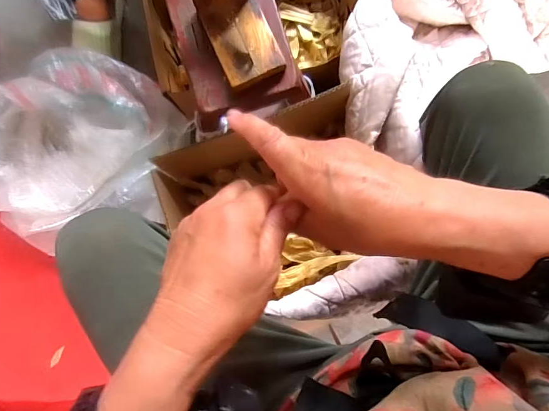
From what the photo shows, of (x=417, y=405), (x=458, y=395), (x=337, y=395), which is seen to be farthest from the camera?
(x=337, y=395)

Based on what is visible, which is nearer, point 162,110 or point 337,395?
point 337,395

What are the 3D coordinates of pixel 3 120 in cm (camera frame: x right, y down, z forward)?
(-59.0, -18.8, 86.1)

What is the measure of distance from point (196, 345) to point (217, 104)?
0.913 feet

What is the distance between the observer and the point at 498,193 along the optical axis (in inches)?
8.86

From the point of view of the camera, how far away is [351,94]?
53.4 cm

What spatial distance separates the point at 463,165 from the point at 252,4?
272mm

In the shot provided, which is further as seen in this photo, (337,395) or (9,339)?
(9,339)

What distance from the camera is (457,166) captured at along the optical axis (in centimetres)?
36.5

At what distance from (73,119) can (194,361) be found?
690mm

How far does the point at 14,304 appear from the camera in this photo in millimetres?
857

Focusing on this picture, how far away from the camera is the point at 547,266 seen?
211 millimetres

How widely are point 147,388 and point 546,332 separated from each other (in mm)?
328

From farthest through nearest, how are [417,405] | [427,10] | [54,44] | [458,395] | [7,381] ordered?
[54,44] > [7,381] > [427,10] > [417,405] > [458,395]

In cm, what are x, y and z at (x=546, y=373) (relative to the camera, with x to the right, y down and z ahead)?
(17.9, 11.0, 25.6)

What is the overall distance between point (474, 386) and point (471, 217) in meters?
0.10

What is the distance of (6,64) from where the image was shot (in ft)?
3.03

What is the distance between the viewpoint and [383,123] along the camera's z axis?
20.07 inches

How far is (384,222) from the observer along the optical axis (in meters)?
0.22

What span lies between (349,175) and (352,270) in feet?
0.96

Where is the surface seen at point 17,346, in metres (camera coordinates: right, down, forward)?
(-0.530, 0.291, 0.837)

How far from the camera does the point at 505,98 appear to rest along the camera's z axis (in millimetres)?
340

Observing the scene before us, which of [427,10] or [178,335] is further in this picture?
[427,10]
